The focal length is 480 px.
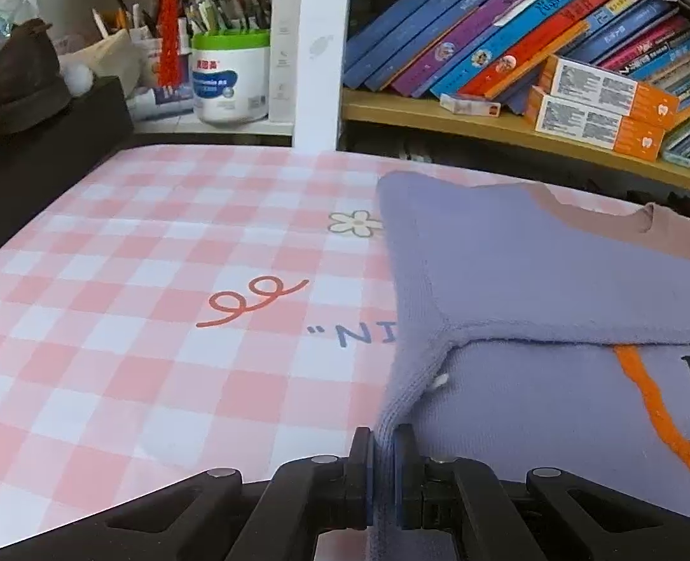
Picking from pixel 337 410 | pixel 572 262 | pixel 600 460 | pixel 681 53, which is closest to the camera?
pixel 600 460

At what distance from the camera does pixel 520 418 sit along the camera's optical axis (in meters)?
0.161

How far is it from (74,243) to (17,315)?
0.075 meters

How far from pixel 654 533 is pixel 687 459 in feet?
0.411

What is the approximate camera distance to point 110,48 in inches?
18.18

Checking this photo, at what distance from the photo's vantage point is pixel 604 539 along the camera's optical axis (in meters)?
0.060

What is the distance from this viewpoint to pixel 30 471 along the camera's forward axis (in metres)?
0.143

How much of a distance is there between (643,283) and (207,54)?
1.458 feet

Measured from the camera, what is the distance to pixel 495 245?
0.249m

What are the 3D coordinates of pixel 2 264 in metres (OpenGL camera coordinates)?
(-0.228, 0.017, -0.257)

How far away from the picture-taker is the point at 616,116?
40.1 centimetres

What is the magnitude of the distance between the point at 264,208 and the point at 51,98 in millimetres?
231

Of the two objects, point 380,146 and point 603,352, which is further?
point 380,146

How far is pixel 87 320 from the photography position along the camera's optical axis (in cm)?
21.8

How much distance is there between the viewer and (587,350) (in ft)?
0.612

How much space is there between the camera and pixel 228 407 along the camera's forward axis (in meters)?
0.181

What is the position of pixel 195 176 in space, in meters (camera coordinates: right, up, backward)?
(-0.122, 0.085, -0.369)

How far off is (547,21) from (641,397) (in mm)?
411

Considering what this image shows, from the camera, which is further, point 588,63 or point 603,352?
point 588,63

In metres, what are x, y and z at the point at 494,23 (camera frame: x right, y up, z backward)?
(0.145, 0.266, -0.419)

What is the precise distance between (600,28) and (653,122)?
0.116 metres

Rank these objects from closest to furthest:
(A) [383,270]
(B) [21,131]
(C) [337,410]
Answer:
(C) [337,410] → (A) [383,270] → (B) [21,131]

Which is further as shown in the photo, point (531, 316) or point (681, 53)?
point (681, 53)
